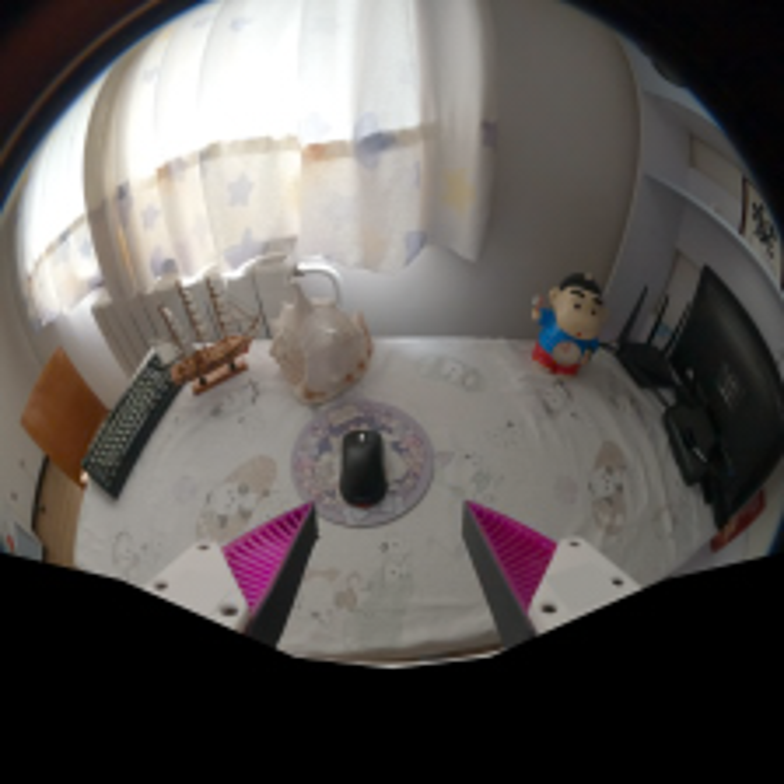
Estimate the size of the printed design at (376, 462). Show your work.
True span ≈ 22.1 cm
Edges: (292, 462), (432, 462)
Span in the image = 432 − 292 = 140 px
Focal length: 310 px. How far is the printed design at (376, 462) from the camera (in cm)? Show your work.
Distance from the camera = focal length × true span ÷ span in the image = 310 × 22.1 ÷ 140 = 48.9 cm
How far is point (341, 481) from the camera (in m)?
0.424
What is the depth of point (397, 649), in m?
0.283
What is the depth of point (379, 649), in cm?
28.1
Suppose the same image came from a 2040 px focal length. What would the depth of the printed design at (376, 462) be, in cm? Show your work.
Distance from the camera = focal length × true span ÷ span in the image = 2040 × 22.1 ÷ 140 = 322.0 cm
